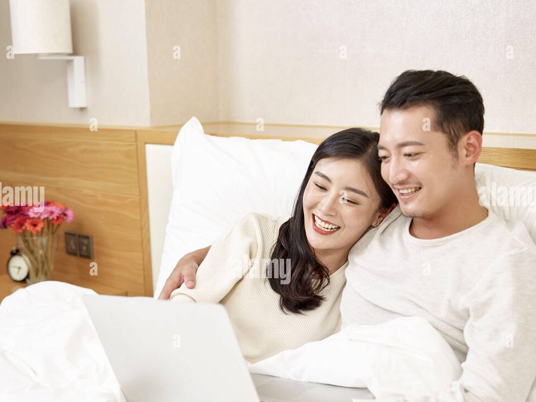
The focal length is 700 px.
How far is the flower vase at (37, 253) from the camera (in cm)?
238.1
